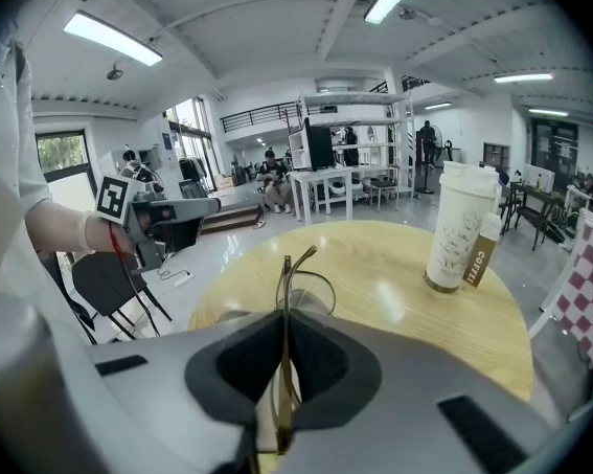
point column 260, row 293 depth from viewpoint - 10.9 in.
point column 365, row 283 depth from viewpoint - 10.4 in.
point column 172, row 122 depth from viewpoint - 129.3 in.
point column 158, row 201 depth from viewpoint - 7.3 in.
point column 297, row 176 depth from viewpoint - 64.2 in.
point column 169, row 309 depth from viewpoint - 47.0 in.
